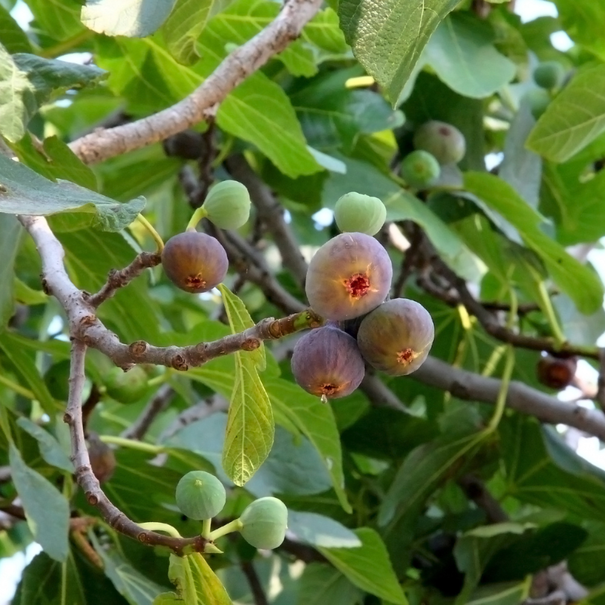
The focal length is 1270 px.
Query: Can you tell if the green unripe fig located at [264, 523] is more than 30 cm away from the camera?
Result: Yes
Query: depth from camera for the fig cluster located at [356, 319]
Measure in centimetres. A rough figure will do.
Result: 68 cm
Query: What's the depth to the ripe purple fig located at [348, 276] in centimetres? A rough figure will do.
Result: 62 cm
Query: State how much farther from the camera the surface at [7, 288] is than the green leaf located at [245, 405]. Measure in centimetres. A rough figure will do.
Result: 19 cm
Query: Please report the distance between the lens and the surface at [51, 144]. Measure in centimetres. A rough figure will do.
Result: 89 cm
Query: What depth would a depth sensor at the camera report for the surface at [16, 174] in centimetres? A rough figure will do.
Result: 69 cm
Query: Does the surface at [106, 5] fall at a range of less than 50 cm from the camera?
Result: No
